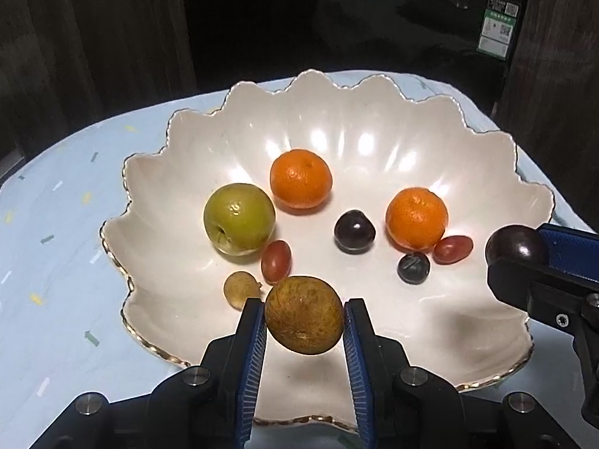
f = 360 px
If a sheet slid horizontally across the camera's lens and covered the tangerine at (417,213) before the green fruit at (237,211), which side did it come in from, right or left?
right
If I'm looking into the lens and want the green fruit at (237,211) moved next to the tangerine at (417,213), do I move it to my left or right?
left
